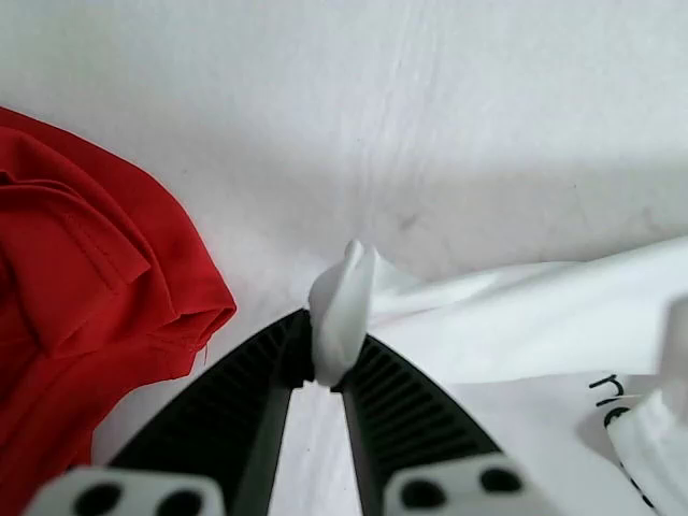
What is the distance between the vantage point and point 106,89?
0.680ft

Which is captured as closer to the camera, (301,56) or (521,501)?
(521,501)

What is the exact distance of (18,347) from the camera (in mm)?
185

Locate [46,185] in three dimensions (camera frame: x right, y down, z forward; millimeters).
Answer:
(-116, -28, 190)

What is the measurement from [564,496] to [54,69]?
28.4cm

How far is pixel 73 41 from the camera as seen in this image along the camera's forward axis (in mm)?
207

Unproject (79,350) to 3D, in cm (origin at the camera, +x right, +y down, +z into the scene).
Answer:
(-10.1, 3.6, 18.6)

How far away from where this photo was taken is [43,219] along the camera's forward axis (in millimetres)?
189

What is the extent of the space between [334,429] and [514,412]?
77mm

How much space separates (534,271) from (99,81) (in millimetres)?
195

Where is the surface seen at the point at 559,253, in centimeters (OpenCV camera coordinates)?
(8.9, -0.2, 20.0)

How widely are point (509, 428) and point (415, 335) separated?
6.7 centimetres

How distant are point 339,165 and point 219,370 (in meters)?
0.12

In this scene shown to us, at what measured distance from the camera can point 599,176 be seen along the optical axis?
0.20 metres

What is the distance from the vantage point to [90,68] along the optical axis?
20.7cm

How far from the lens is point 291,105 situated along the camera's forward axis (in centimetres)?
20.3

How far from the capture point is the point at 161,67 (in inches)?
8.07

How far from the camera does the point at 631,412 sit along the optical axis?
0.619 feet

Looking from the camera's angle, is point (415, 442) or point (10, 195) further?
point (10, 195)

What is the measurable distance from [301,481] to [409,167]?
143mm
